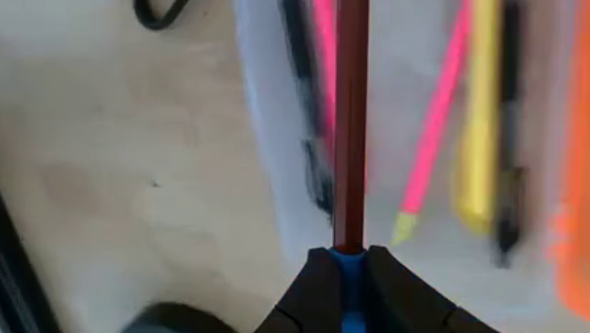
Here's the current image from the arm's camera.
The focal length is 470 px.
Q1. Determine the additional camera distance of pixel (292, 143) over pixel (347, 51).
A1. 16.4 centimetres

Q2. I'd like to know how much farther pixel (49, 306) is than pixel (35, 26) from where the camera is.
A2. 15.0 centimetres

Q3. So how far is pixel (504, 131) from pixel (148, 289)?
A3. 29.8 centimetres

Q4. Identify whichever of the dark red pencil @ (351, 77) and pixel (12, 316) lies farther from the camera.
A4. Pixel (12, 316)

Q5. Work out which of pixel (504, 131) and pixel (148, 289) is closer to the camera.
A5. Pixel (504, 131)

